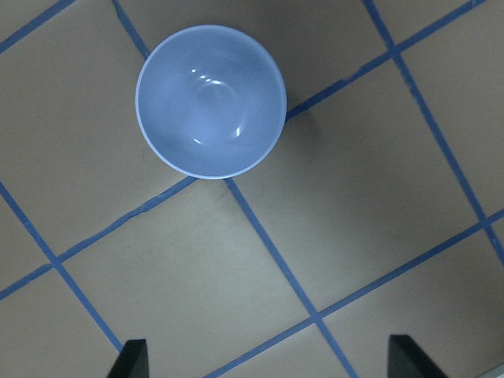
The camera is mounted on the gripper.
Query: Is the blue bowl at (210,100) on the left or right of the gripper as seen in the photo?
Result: Confirmed: left.
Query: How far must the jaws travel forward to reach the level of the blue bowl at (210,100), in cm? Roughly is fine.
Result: 30 centimetres.
